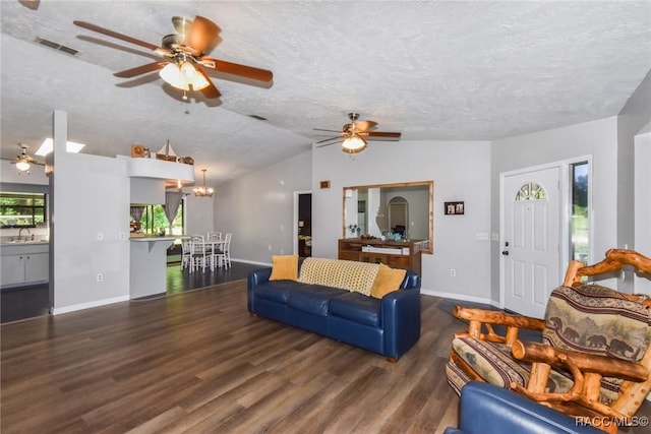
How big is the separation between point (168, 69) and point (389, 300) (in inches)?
108

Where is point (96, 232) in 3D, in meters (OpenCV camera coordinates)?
(-3.58, 0.24, 4.63)

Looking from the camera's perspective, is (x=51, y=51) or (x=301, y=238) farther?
(x=301, y=238)

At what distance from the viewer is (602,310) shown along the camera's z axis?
1.85 metres

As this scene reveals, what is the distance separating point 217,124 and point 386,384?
507cm

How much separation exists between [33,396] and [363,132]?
4.11 metres

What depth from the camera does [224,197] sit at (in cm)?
995

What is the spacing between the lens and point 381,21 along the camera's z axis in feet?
6.43

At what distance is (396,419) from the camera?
2.07 m

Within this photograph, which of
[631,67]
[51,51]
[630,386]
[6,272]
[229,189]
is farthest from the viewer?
[229,189]

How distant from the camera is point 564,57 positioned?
2096 millimetres

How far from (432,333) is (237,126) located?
4885mm

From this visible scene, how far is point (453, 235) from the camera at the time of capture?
5.19 meters

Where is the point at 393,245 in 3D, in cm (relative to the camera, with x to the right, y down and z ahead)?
(123, 52, 539)

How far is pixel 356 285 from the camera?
3.60 metres

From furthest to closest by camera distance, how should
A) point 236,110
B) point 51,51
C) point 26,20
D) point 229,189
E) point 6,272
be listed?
1. point 229,189
2. point 6,272
3. point 236,110
4. point 51,51
5. point 26,20

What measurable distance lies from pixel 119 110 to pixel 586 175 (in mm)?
6533

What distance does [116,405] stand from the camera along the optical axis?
220 cm

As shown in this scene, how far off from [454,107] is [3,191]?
8618 mm

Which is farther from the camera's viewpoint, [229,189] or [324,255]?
[229,189]

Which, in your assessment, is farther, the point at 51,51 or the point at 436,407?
the point at 51,51

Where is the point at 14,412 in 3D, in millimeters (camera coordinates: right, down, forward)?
(-2198, 1381, 2102)

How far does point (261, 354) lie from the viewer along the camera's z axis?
3.02 meters
